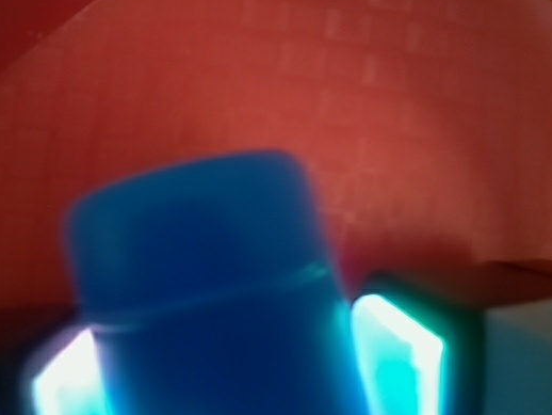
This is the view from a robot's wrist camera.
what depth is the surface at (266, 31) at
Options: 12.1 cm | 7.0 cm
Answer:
7.0 cm
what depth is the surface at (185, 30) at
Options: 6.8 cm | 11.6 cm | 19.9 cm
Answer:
6.8 cm
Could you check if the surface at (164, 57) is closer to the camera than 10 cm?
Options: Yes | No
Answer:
Yes
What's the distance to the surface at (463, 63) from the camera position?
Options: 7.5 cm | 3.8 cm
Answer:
7.5 cm
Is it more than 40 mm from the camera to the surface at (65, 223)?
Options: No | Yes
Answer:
Yes
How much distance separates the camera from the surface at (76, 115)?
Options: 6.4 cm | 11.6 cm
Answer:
6.4 cm
